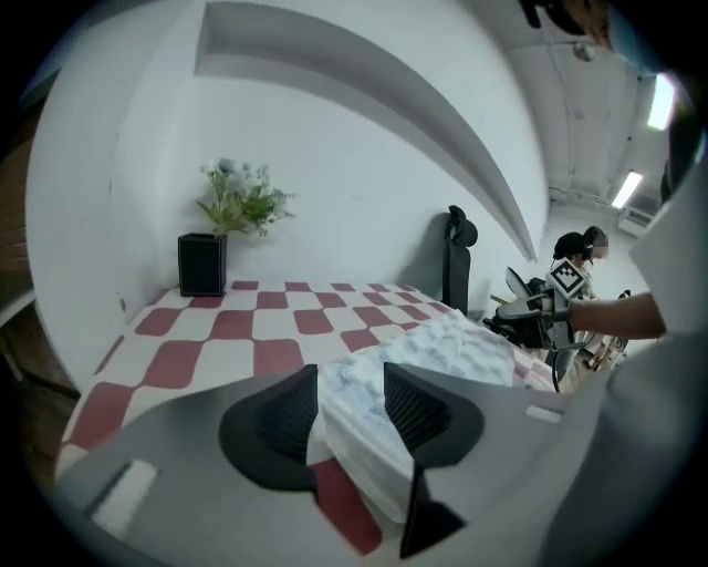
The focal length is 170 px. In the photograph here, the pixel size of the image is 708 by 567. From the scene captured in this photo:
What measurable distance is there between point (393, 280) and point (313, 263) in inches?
14.71

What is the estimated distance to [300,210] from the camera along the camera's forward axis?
459 mm

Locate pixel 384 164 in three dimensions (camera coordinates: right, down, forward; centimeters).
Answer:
(11.3, -42.5, 52.2)

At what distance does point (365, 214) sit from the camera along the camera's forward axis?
562mm

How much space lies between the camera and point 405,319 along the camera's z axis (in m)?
0.39

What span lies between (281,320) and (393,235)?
53.7 cm

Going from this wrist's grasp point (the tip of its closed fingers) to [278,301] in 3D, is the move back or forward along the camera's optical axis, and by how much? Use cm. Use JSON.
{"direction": "forward", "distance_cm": 23.4}

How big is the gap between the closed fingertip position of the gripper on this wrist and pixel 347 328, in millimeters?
201

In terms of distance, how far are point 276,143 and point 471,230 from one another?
947 mm

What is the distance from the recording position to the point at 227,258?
40.4 cm

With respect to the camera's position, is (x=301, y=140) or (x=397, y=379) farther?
(x=301, y=140)

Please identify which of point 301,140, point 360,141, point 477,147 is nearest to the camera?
point 301,140

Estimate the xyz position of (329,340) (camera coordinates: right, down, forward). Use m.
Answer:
(-0.039, 0.095, 0.261)

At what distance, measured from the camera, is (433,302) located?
1.803ft

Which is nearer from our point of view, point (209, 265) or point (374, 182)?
point (209, 265)

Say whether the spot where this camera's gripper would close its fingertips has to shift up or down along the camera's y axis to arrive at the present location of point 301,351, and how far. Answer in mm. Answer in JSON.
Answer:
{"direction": "down", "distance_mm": 46}

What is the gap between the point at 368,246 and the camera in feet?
2.02

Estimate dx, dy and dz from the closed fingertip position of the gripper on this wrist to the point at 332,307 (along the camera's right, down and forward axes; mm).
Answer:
(-55, 4, 266)

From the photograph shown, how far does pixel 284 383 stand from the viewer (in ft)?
0.23

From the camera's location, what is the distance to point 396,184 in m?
0.57

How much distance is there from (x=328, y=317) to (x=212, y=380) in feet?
0.73

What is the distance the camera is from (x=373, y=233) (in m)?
0.60

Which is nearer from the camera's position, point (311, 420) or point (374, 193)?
point (311, 420)

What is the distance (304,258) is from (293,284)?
0.10 m

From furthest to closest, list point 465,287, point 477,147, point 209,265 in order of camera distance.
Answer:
1. point 465,287
2. point 477,147
3. point 209,265

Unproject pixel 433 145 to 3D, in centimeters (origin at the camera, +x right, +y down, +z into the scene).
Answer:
(35.9, -61.3, 57.9)

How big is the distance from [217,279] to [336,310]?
26.1 centimetres
